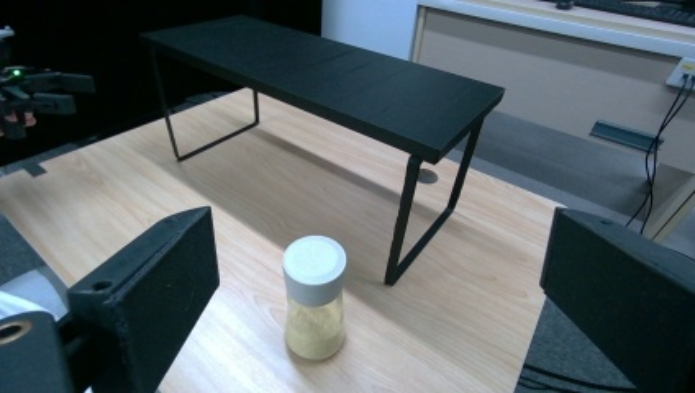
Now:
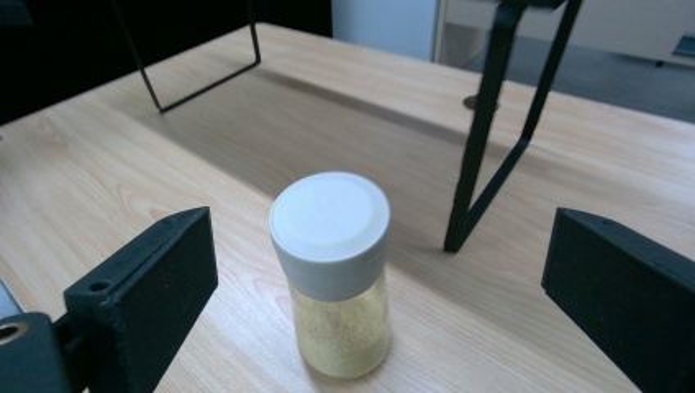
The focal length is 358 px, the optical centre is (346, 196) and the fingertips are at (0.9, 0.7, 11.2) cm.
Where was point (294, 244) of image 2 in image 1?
[294, 272]
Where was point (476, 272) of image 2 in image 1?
[403, 299]
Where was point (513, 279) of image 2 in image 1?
[427, 305]
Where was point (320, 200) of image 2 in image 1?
[309, 252]
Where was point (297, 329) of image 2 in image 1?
[285, 327]
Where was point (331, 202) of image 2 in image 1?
[315, 253]
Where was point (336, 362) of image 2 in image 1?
[309, 347]
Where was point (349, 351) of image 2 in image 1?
[318, 340]
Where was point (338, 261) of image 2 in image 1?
[316, 284]
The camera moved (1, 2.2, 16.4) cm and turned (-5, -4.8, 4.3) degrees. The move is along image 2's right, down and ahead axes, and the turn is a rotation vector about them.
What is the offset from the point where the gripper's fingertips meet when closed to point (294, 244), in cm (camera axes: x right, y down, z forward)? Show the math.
Match in image 1: (294, 272)
Lens distortion: small
Corrected for the turn = (294, 272) rotated by (5, 4.8, -4.3) degrees = (329, 242)
Shift in x = 329 - 294 = 35 px
Pixels from centre = 329 - 346 = -17 px
Depth = (focal length * move right - pixels from centre * move ahead) / shift = (358 * 1 - (-17) * 16.4) / 35 = (358 - (-278.8)) / 35 = 636.8 / 35 = 18.2 cm
Right of the camera = (x - centre x) * depth / focal length = (294 - 346) * 18.2 / 358 = -2.6 cm
Down from the camera = (y - centre y) * depth / focal length = (244 - 196) * 18.2 / 358 = 2.4 cm
Offset = (right, down, depth) - fingertips = (-2.6, 2.4, 18.2) - (0.9, 0.7, 11.2) = (-3.5, 1.7, 7.0) cm
Between the fingers? no
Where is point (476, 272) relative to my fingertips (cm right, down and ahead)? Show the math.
Match in image 1: (403, 299)
Lens distortion: small
Corrected for the turn = (403, 299) rotated by (5, 4.8, -4.3) degrees = (439, 262)
Shift in x = 439 - 476 = -37 px
Pixels from centre = 439 - 346 = 93 px
Depth = (focal length * move right - pixels from centre * move ahead) / shift = (358 * 1 - 93 * 16.4) / (-37) = (358 - 1525.2) / (-37) = -1167.2 / (-37) = 31.5 cm
Right of the camera = (x - centre x) * depth / focal length = (476 - 346) * 31.5 / 358 = 11.4 cm
Down from the camera = (y - centre y) * depth / focal length = (272 - 196) * 31.5 / 358 = 6.7 cm
Offset = (right, down, depth) - fingertips = (11.4, 6.7, 31.5) - (0.9, 0.7, 11.2) = (10.5, 6.0, 20.3) cm
Between the fingers? no
